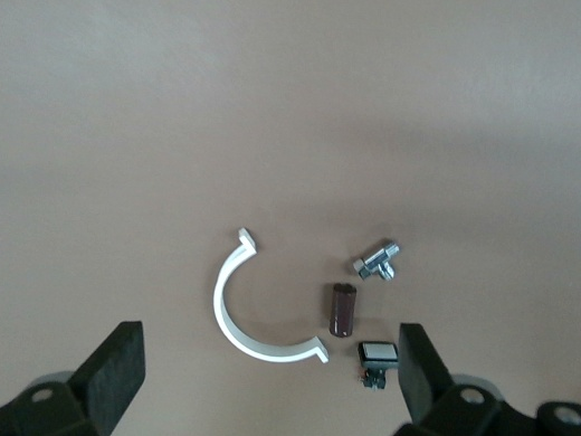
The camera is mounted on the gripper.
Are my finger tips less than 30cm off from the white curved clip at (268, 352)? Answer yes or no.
No.
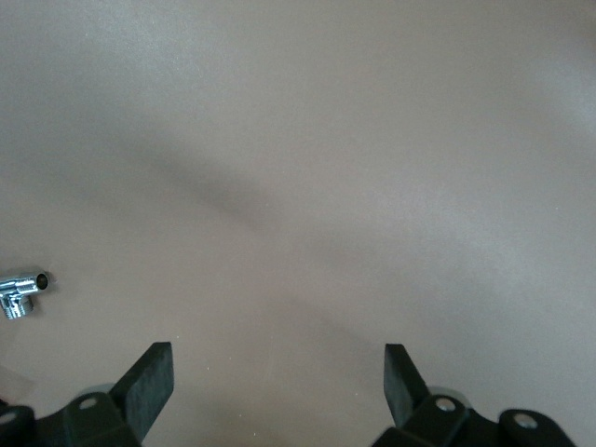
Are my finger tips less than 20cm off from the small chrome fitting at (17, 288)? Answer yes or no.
No.
